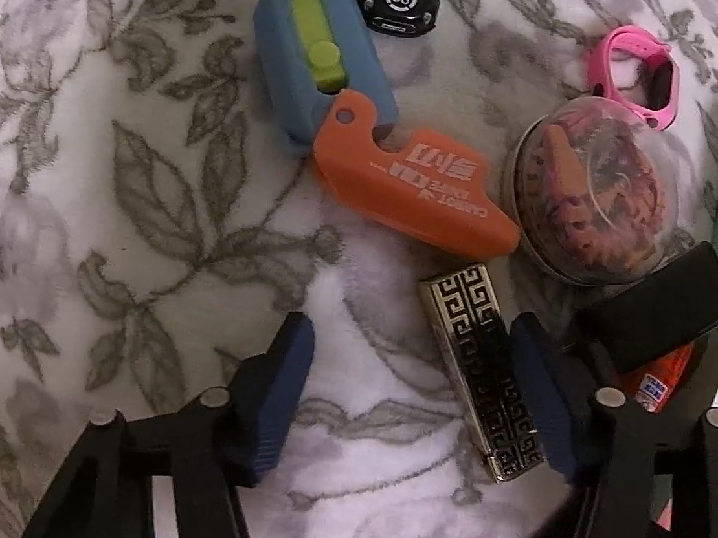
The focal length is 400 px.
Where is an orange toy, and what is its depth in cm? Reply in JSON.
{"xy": [426, 190], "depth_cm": 11.7}
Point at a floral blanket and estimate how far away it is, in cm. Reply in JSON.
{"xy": [109, 227], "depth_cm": 11.1}
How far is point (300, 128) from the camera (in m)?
0.12
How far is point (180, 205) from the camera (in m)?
0.12
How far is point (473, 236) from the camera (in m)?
0.12
